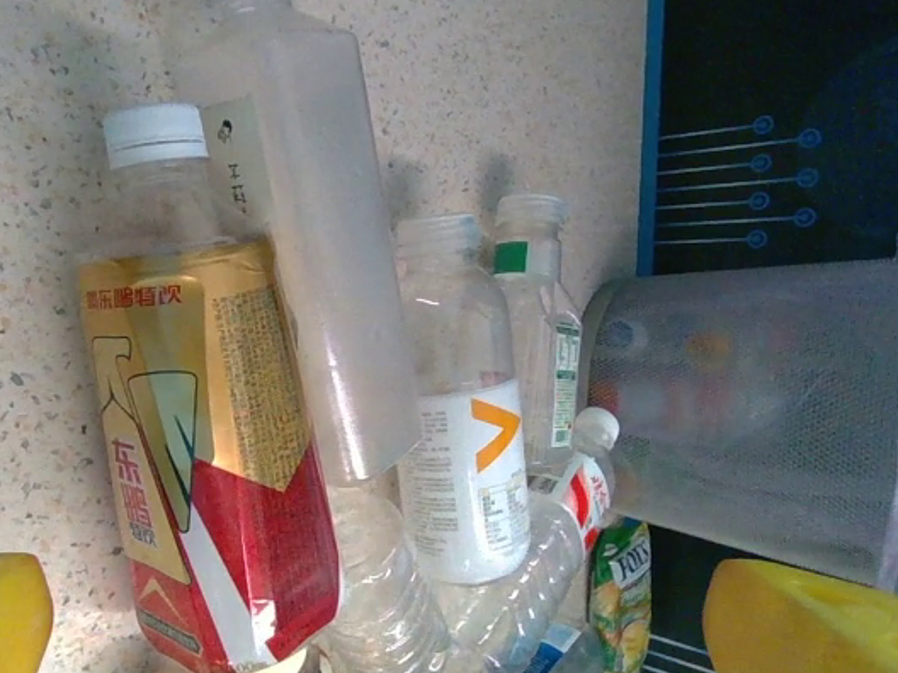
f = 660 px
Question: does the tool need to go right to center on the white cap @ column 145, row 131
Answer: No

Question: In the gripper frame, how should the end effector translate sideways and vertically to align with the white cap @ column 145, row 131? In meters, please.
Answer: The sideways and vertical offset from the gripper's axis to the white cap @ column 145, row 131 is 0.069 m to the left and 0.042 m up.

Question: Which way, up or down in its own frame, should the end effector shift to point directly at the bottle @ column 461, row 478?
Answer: For pointing at the bottle @ column 461, row 478, the required vertical shift in gripper coordinates is down.

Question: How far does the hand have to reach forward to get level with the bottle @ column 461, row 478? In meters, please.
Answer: Ignoring sideways offset, the bottle @ column 461, row 478 is ahead of the fingertips along the gripper's pointing direction by 0.189 m.

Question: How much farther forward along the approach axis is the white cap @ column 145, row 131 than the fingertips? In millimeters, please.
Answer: The along-axis distance from the fingertips to the white cap @ column 145, row 131 works out to 135 mm.

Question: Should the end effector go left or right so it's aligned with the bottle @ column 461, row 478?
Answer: To grasp the bottle @ column 461, row 478, the jaws have to slide right.

